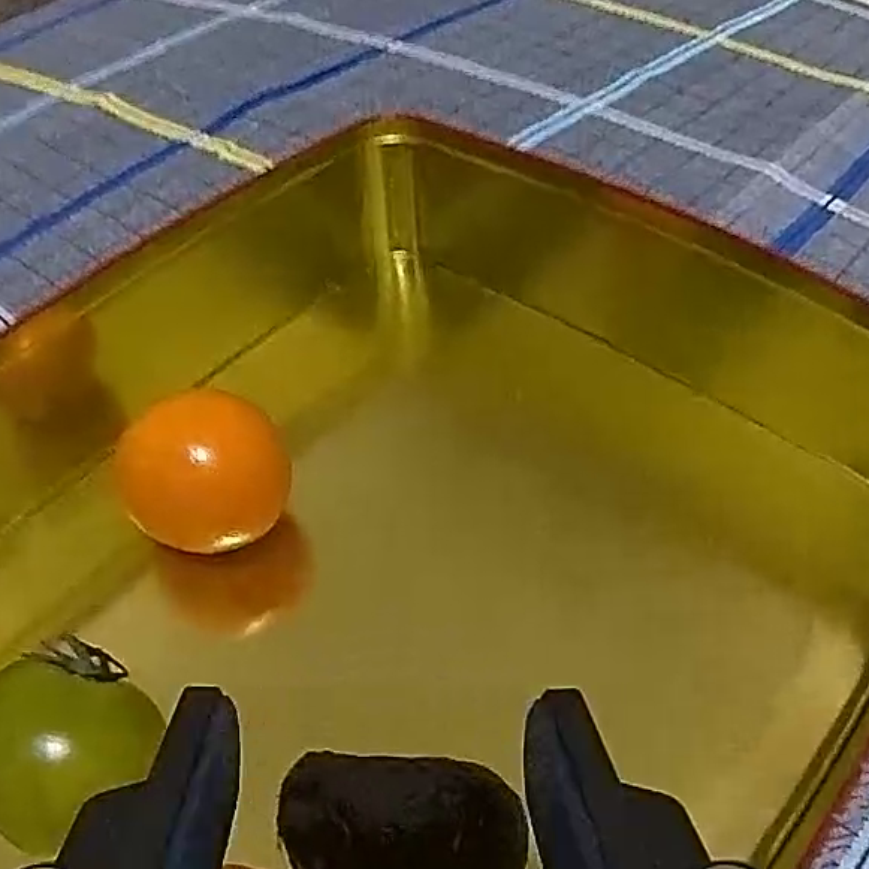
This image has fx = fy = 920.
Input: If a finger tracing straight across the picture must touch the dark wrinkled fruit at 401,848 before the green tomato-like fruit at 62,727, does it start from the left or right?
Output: Right
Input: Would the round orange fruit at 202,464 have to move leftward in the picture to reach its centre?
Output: No
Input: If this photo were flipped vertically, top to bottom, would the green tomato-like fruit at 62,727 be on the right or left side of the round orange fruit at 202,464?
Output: Left
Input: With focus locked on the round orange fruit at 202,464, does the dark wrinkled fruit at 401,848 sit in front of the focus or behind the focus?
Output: In front of the focus
